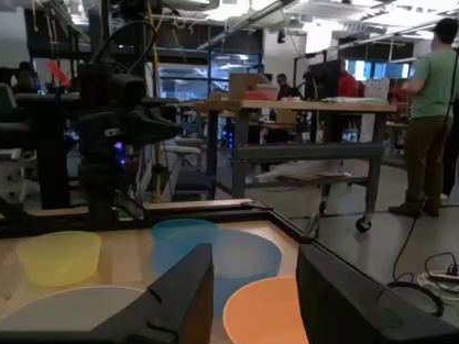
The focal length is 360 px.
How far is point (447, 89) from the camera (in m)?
3.030
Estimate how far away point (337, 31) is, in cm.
554.4
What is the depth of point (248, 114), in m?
2.509
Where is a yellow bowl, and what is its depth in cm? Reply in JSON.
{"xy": [57, 254], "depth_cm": 58.3}
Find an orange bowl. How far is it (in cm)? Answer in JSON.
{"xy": [263, 324], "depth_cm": 38.8}
